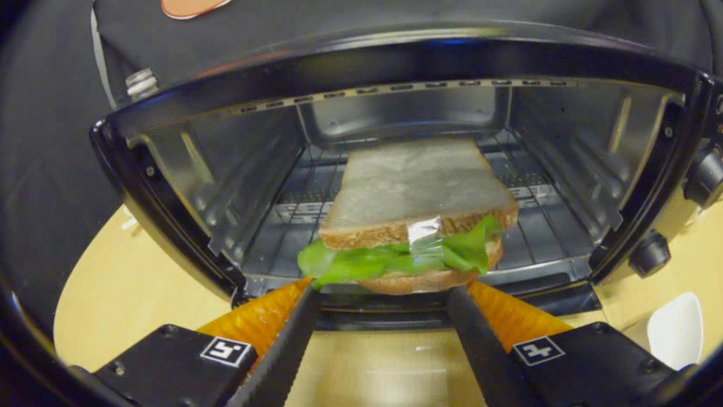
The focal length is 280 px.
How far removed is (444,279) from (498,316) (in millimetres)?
37

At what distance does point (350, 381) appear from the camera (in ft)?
0.493

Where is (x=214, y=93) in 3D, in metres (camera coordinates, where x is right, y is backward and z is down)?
(-0.050, -0.075, -0.040)

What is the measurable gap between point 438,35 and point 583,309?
0.210 metres

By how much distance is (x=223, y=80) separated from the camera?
0.238 ft

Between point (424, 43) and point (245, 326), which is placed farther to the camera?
point (245, 326)

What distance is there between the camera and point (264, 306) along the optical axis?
0.381 feet

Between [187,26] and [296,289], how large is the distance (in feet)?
1.821

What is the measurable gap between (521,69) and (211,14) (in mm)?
549

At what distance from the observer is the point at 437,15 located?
37.6 cm

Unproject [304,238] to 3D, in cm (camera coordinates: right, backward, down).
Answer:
(-4.3, -20.3, 3.1)

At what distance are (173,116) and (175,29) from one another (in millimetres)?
512

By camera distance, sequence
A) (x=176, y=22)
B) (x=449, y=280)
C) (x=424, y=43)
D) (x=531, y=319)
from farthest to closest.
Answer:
(x=176, y=22) > (x=449, y=280) > (x=531, y=319) > (x=424, y=43)

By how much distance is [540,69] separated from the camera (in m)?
0.061

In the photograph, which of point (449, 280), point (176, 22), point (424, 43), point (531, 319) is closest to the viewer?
point (424, 43)

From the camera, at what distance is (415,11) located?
37.4 centimetres

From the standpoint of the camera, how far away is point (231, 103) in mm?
78

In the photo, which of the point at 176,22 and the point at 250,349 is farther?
the point at 176,22

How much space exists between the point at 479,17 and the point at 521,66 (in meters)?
0.484

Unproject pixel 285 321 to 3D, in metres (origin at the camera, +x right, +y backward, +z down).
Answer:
(-0.033, -0.109, 0.060)

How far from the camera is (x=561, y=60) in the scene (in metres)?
0.057

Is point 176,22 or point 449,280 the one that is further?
point 176,22

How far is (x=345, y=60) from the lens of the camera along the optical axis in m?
0.067
